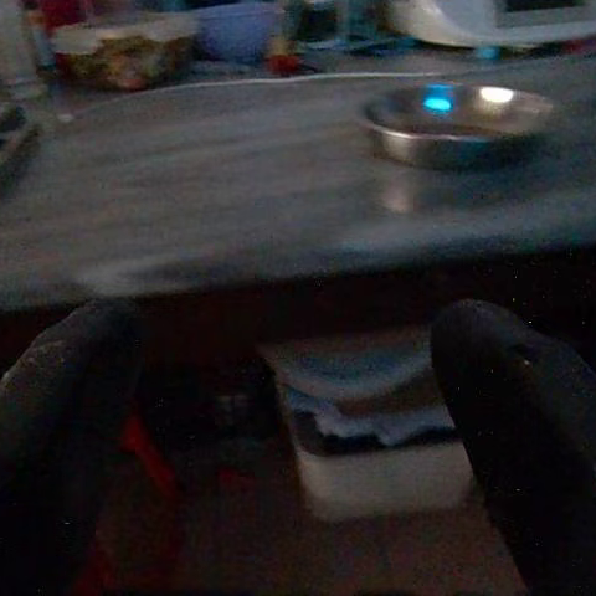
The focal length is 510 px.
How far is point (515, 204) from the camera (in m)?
0.30
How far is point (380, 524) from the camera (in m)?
0.86
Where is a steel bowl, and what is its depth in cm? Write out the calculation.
Location: (441, 124)
Endpoints: (365, 126), (546, 126)
Span in the image = 546 - 365 = 181 px
Real span ≈ 12.7 cm
Depth = focal length · real span / span in the image = 510 · 12.7 / 181 = 35.8 cm
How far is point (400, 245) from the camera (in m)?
0.28
